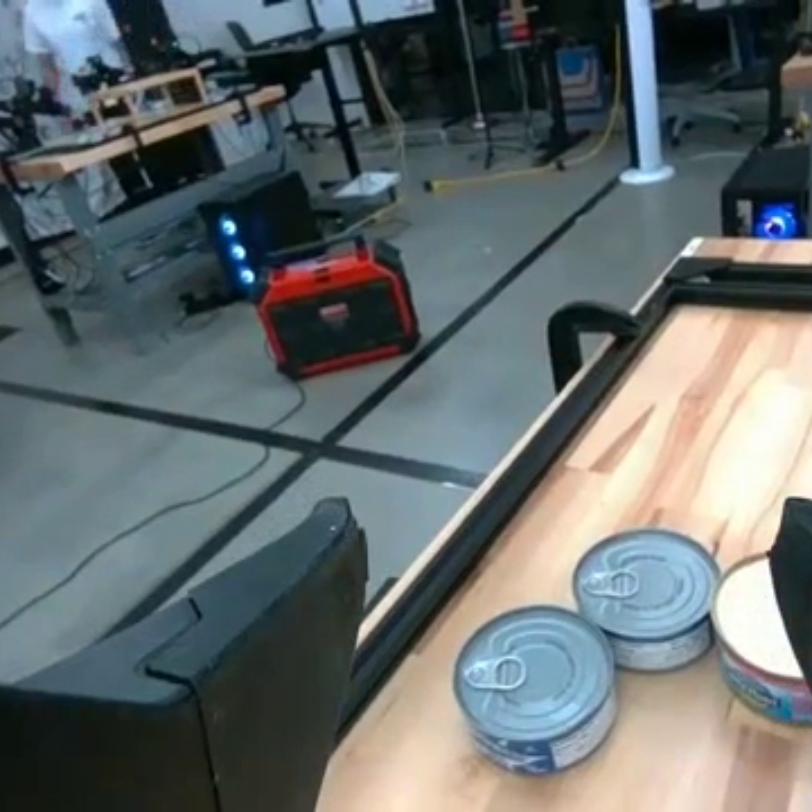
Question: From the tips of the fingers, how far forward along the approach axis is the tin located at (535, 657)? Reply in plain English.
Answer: About 23.6 cm along the axis.

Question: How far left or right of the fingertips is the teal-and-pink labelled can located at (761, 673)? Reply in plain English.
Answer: Roughly 11.8 cm to the right.

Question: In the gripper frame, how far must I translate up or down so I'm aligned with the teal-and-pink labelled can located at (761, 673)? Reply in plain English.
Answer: That's 18.9 cm down, gripper frame.

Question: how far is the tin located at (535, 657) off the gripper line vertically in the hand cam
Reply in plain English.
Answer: Shift 20.9 cm down to line up.

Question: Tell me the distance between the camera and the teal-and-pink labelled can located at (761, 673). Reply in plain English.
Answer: Depth: 36.1 cm.

